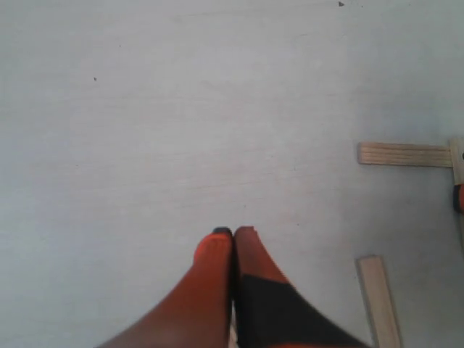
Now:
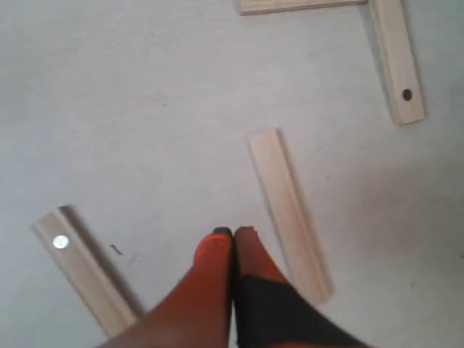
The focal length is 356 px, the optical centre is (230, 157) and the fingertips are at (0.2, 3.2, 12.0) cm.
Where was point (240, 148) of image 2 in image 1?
[352, 268]
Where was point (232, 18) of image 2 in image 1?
[353, 165]
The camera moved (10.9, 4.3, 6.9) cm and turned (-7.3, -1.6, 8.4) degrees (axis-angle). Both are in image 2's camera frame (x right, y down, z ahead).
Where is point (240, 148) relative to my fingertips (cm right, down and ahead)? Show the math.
Same point in image 1: (352, 268)
Lens distortion: small
With the camera's turn undone = (352, 268) rotated by (7.3, 1.6, -8.4) degrees = (371, 202)
Shift in x = 371 - 240 = 131 px
Pixels from centre = 371 - 230 = 141 px
Depth = (focal length * move right - pixels from centre * move ahead) / shift = (356 * 10.9 - 141 * 6.9) / 131 = (3880.4 - 972.9) / 131 = 2907.5 / 131 = 22.2 cm
Right of the camera = (x - centre x) * depth / focal length = (240 - 230) * 22.2 / 356 = 0.6 cm
Down from the camera = (y - centre y) * depth / focal length = (148 - 157) * 22.2 / 356 = -0.6 cm
Offset = (right, down, depth) - fingertips = (0.6, -0.6, 22.2) - (0.2, 3.2, 12.0) = (0.4, -3.8, 10.2) cm
Between the fingers? no
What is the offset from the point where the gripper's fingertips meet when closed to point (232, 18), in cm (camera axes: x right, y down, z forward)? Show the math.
Same point in image 1: (353, 165)
Lens distortion: small
With the camera's turn undone = (353, 165) rotated by (7.3, 1.6, -8.4) degrees = (362, 100)
Shift in x = 362 - 232 = 130 px
Pixels from centre = 362 - 230 = 132 px
Depth = (focal length * move right - pixels from centre * move ahead) / shift = (356 * 10.9 - 132 * 6.9) / 130 = (3880.4 - 910.8) / 130 = 2969.6 / 130 = 22.8 cm
Right of the camera = (x - centre x) * depth / focal length = (232 - 230) * 22.8 / 356 = 0.1 cm
Down from the camera = (y - centre y) * depth / focal length = (18 - 157) * 22.8 / 356 = -8.9 cm
Offset = (right, down, depth) - fingertips = (0.1, -8.9, 22.8) - (0.2, 3.2, 12.0) = (-0.1, -12.1, 10.8) cm
Between the fingers? no
